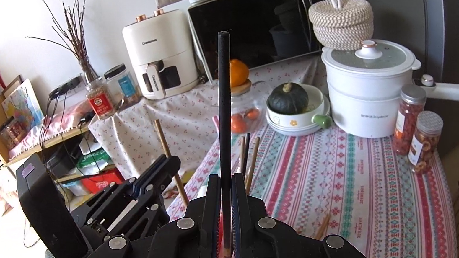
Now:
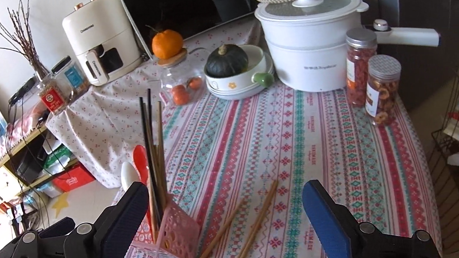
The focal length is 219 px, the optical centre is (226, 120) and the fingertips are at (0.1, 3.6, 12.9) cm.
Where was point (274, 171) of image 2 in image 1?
[327, 206]
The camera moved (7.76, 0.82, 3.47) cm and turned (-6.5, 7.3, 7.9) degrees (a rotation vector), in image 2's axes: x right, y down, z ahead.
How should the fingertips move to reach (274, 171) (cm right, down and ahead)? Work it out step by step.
Match in image 1: (327, 206)
Lens distortion: too large to triangulate
Depth by eye ≈ 36.0 cm
Right of the camera ≈ 8.1 cm
Down from the camera ≈ 8.7 cm
From the fingertips = (right, down, depth) - fingertips = (8.1, 8.7, 36.0) - (0.1, 3.6, 12.9) = (8.0, 5.1, 23.1) cm
Between the fingers? no
